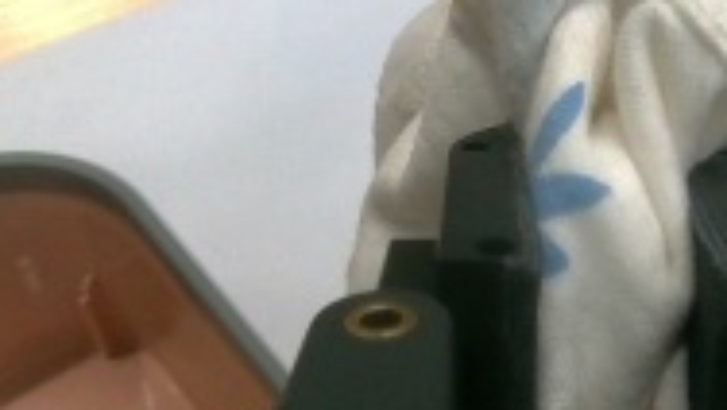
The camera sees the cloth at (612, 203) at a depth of 8.8 cm.
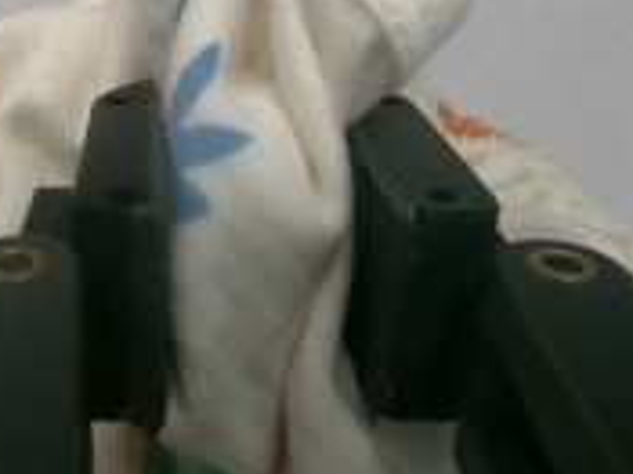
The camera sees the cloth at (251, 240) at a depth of 8.8 cm.
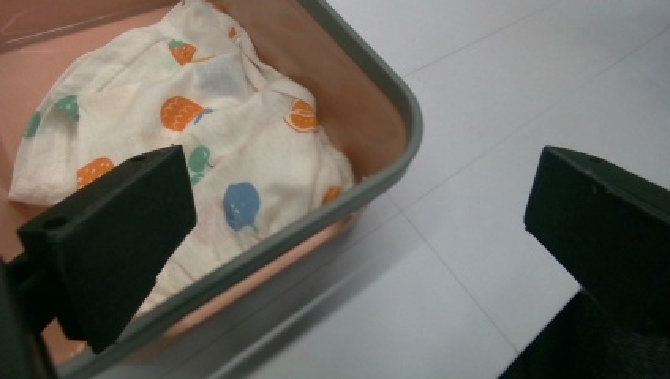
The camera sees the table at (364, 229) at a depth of 21.6 cm.
